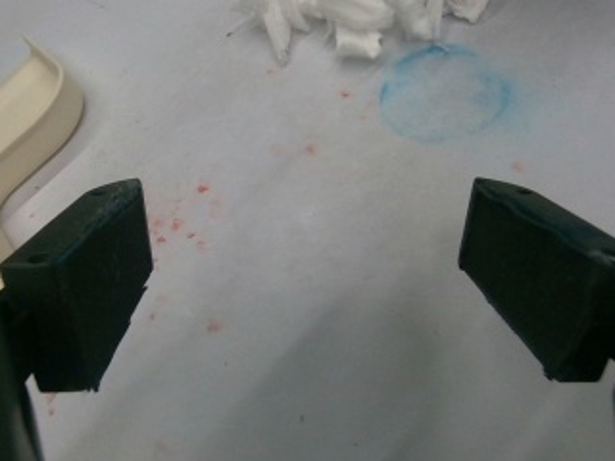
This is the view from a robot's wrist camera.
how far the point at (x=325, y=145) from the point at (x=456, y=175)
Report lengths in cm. 4.9
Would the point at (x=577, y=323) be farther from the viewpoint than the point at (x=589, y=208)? No
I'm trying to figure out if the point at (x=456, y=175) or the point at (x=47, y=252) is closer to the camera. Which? point at (x=47, y=252)
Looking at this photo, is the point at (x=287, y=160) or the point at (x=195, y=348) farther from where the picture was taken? point at (x=287, y=160)
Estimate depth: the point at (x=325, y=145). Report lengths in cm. 16.1
